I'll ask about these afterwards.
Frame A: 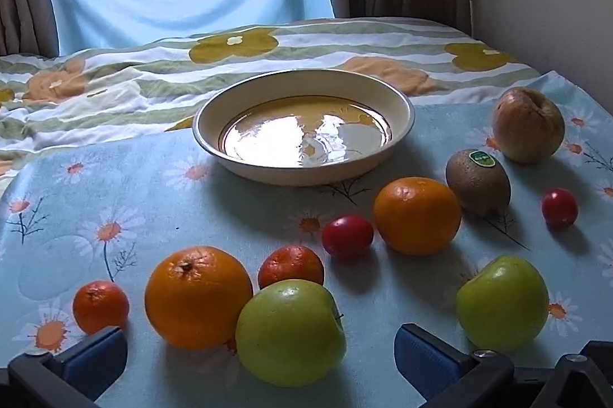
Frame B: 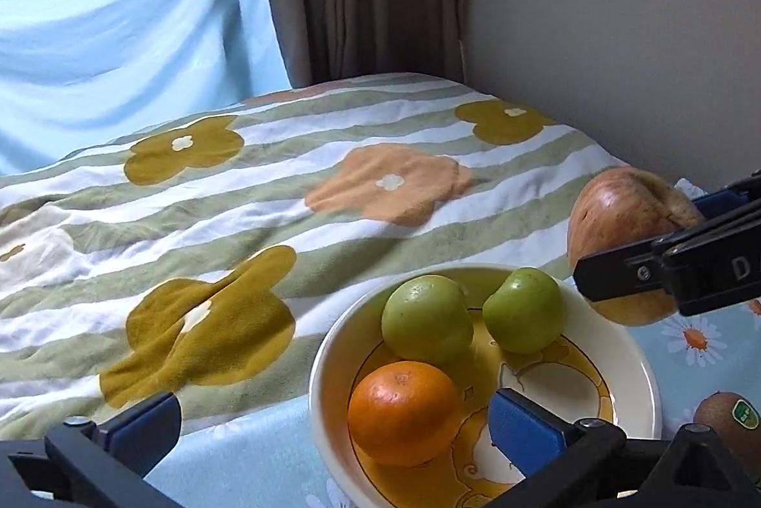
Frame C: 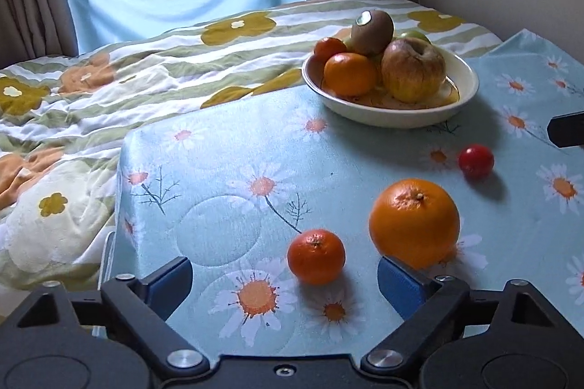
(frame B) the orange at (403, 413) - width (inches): 2.2
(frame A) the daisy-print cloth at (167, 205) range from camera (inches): 13.3
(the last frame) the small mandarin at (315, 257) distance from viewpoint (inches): 7.8
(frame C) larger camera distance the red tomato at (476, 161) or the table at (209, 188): table
